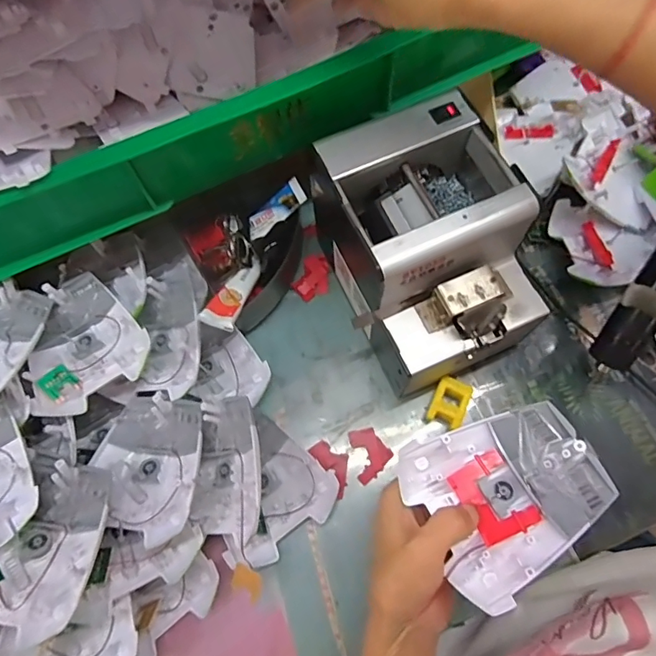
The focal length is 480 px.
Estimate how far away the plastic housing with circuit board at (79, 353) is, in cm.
39.8
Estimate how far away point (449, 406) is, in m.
0.408
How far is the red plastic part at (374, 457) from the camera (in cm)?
41.1
